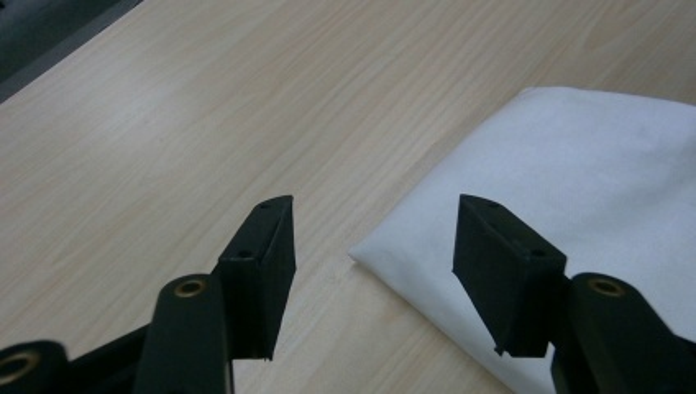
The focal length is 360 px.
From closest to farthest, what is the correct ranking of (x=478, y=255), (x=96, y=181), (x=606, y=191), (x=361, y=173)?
(x=478, y=255)
(x=606, y=191)
(x=361, y=173)
(x=96, y=181)

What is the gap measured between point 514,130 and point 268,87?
0.181 metres

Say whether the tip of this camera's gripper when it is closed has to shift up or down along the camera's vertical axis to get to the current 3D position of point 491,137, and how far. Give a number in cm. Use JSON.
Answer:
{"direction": "up", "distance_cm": 4.2}

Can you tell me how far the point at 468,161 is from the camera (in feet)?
0.648

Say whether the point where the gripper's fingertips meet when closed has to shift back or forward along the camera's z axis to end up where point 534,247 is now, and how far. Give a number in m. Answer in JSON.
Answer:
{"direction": "back", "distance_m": 0.040}

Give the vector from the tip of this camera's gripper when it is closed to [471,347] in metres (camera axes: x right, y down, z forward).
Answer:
(0.054, 0.069, 0.068)

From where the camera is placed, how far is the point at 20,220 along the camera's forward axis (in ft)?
0.839

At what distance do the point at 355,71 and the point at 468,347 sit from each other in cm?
20.5

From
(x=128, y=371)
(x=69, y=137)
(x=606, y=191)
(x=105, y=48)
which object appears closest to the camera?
(x=128, y=371)

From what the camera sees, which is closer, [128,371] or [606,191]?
[128,371]

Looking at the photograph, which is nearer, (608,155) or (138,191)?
(608,155)

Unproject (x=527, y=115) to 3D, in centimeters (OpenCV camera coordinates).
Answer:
(10.6, -4.8, 20.9)

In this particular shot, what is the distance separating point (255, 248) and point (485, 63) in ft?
0.821

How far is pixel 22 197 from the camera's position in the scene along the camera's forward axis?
0.865 feet

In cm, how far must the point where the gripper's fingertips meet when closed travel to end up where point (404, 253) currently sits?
8.7

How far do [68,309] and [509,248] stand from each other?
26.6 centimetres

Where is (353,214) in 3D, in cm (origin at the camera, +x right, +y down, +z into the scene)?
(0.4, 1.1, 22.8)

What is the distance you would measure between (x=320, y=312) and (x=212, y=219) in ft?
0.318

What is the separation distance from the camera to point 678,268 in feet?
0.558

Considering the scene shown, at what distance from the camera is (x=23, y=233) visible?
25.1 centimetres

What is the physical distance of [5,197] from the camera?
10.45 inches

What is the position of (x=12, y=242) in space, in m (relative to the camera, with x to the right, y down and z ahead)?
(-0.236, 0.032, 0.249)

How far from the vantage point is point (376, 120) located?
255 millimetres

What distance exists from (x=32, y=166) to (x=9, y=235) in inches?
2.20

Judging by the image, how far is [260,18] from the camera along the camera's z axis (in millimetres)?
311

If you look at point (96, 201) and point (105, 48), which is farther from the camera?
point (105, 48)

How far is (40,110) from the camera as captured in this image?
11.72 inches
